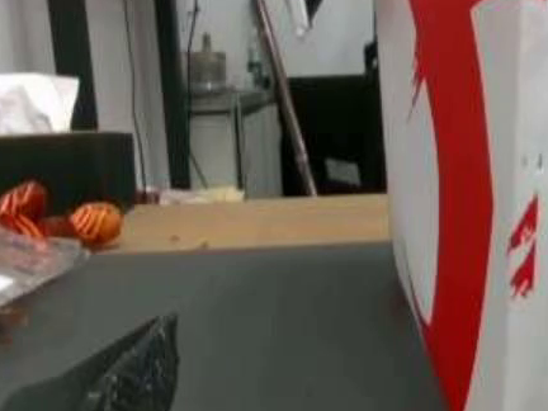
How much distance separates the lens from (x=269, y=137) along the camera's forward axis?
8.286ft

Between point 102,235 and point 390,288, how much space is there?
310 millimetres

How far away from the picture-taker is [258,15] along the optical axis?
2.688 m

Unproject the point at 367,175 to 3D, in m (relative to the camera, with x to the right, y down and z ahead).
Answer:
(0.411, -0.096, 2.672)

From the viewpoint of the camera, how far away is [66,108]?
804 millimetres

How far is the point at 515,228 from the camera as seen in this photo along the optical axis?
167 mm

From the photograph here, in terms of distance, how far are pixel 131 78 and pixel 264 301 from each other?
926 millimetres

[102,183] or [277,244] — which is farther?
[102,183]

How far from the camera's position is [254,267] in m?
0.534

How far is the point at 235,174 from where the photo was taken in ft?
6.398

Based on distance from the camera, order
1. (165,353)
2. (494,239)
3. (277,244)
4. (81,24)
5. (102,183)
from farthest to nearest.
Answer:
1. (81,24)
2. (102,183)
3. (277,244)
4. (494,239)
5. (165,353)

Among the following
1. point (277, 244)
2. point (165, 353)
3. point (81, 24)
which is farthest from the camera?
point (81, 24)

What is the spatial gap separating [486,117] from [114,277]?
0.402 m

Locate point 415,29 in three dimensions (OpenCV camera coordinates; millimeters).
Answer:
(60, -55, 258)

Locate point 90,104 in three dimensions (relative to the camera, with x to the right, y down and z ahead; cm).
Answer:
(-27.1, -11.1, 101.3)

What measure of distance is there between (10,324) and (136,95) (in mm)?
919

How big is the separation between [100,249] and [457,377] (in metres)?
0.486

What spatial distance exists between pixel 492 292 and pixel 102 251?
0.516 m

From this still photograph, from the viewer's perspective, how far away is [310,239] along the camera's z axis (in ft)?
2.070

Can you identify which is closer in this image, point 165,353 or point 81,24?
point 165,353

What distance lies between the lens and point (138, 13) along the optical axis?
1.365 meters

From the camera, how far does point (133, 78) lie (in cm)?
130.4
